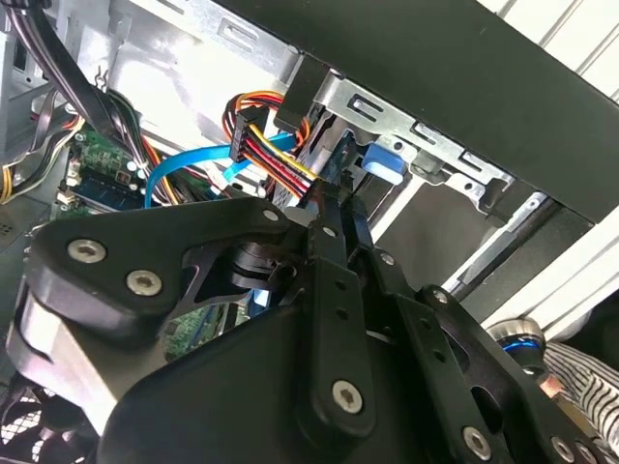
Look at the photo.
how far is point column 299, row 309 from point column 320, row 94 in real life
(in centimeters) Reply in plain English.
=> Measured point to point, point column 320, row 94 and point column 299, row 309 are 7.6 cm apart.
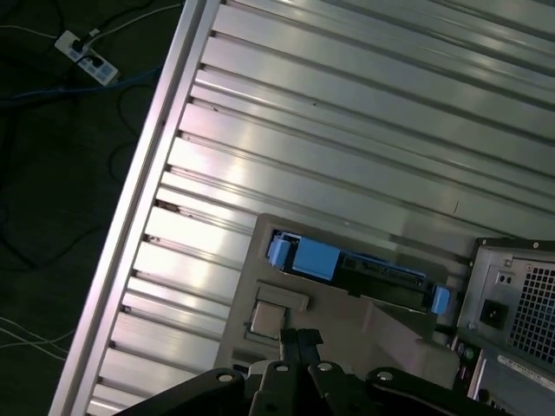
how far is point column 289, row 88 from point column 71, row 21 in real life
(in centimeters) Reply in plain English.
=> Measured point to point, point column 71, row 21 and point column 289, row 88 are 124.3 cm apart.
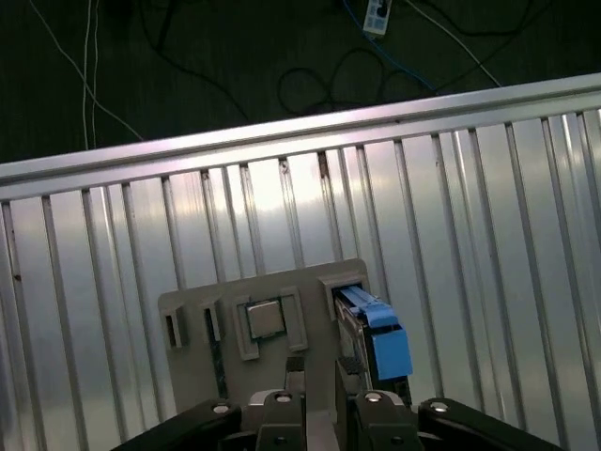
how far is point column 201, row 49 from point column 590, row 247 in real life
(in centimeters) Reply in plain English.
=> Measured point to point, point column 590, row 247 and point column 201, row 49 are 120.3 cm apart.
